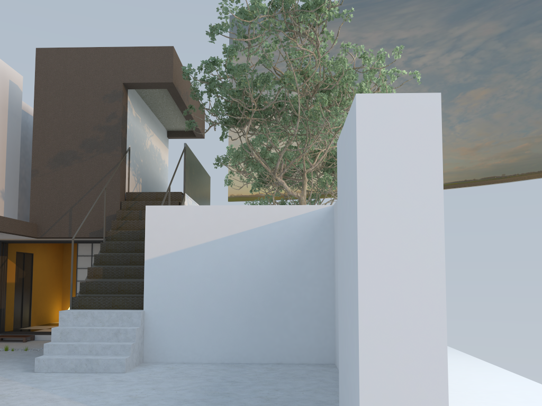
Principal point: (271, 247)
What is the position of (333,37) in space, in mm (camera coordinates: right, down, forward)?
(924, -3113, 6942)

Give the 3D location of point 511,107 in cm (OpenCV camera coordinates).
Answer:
(883, -513, 1716)

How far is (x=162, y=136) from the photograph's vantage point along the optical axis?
12.1 meters

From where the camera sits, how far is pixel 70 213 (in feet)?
29.5

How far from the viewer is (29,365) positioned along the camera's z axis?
6374mm

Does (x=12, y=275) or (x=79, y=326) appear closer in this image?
(x=79, y=326)

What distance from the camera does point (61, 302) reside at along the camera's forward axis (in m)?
12.3

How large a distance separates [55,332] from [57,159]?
413 cm

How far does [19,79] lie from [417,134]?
10.5 metres

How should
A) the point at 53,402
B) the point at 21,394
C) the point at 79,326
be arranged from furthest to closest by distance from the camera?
the point at 79,326, the point at 21,394, the point at 53,402

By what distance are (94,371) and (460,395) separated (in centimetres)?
581

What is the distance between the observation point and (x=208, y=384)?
206 inches

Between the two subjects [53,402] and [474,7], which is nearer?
[53,402]

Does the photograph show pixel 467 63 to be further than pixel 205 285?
Yes

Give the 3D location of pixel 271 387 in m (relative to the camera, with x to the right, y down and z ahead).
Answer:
(0.01, 1.53, 5.11)

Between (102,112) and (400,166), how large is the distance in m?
7.90

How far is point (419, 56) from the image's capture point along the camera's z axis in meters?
19.3

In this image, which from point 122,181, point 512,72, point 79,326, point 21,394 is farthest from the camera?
point 512,72

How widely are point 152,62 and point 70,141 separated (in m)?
2.22

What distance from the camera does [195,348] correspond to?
260 inches

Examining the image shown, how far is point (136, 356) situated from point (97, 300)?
1.17 meters

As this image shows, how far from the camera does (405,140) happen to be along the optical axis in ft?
8.74

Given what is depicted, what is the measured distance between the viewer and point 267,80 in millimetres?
7851
